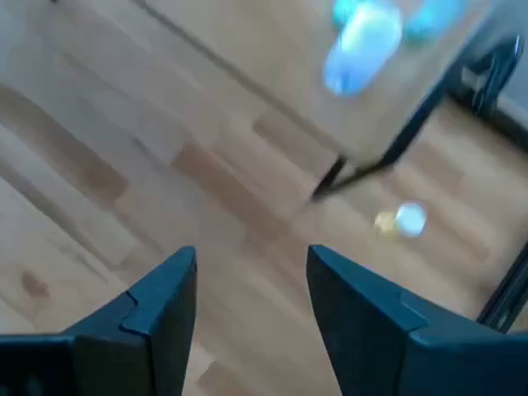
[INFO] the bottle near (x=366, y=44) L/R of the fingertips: right
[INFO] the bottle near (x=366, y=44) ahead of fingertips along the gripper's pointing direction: 0.132 meters
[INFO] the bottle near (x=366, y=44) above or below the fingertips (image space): above
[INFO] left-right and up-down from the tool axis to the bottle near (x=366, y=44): right 0.074 meters, up 0.068 meters
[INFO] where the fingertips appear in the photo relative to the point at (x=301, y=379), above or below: above
